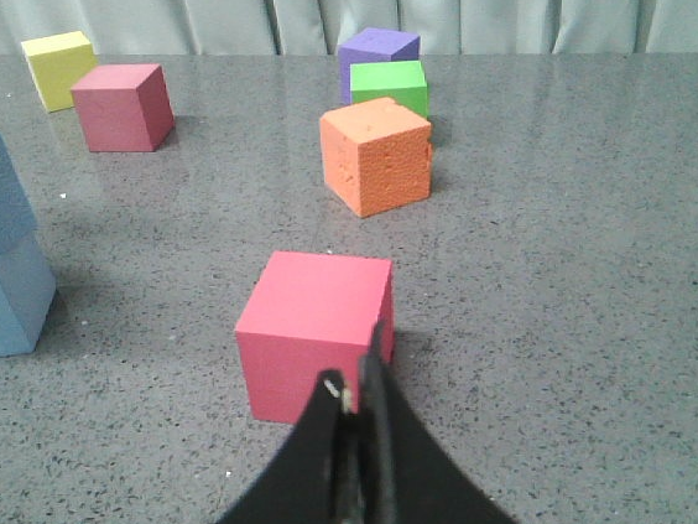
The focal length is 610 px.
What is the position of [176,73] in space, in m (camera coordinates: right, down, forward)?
(-0.203, -0.221, 0.712)

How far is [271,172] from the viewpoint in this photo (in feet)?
1.67

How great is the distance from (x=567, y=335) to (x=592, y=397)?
4.4 centimetres

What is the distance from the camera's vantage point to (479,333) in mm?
343

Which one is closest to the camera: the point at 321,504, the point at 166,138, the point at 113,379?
the point at 321,504

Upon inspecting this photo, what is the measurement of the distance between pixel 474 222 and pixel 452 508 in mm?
375

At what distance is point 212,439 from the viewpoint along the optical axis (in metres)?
0.30

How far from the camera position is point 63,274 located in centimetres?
40.8

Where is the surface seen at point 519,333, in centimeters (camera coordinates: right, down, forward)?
(9.4, 4.0, 34.1)

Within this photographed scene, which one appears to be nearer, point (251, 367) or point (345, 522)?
point (345, 522)

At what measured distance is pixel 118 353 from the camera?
34.6 cm

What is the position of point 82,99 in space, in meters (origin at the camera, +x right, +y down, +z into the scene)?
(-0.230, -0.140, 0.524)

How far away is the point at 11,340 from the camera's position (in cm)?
34.3

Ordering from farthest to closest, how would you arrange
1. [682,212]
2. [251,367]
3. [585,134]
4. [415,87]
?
[585,134], [415,87], [682,212], [251,367]

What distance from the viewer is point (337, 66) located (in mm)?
707

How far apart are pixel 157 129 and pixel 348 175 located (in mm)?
219

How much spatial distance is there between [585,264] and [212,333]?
0.23 meters

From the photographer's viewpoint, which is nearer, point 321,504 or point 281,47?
point 321,504

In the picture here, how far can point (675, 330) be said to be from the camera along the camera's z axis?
33.8 centimetres

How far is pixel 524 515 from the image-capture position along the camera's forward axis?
25.7 cm

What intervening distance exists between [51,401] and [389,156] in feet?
0.84

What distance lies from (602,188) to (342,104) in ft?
0.89

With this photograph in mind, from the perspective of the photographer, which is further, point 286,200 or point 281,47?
point 281,47
